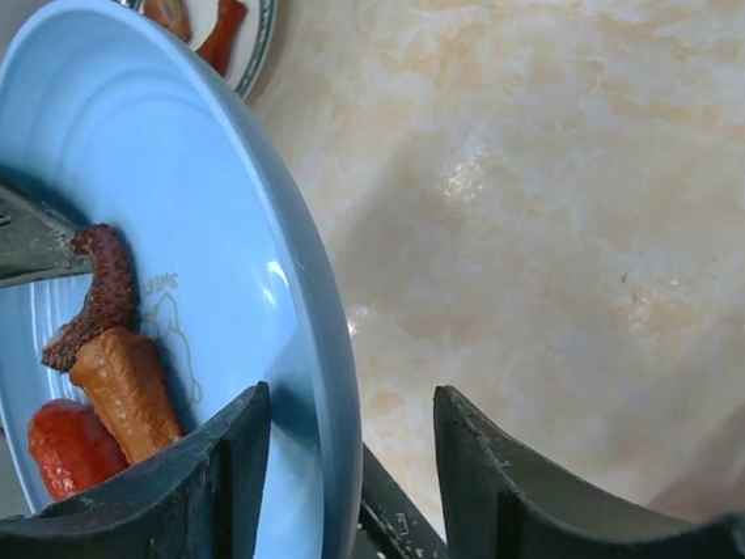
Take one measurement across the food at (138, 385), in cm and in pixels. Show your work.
Real size ≈ 2.5 cm
Edge pixels: (97, 413), (162, 371)
Apparent size = √((162 - 97)² + (413 - 371)²) = 77 px
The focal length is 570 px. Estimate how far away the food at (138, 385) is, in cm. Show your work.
Depth = focal length × real size / apparent size = 570 × 2.5 / 77 = 18.5 cm
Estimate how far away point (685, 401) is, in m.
0.271
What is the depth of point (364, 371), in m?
0.365
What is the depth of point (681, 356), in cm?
27.3
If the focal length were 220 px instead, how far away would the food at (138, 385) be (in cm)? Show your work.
Depth = focal length × real size / apparent size = 220 × 2.5 / 77 = 7.1 cm
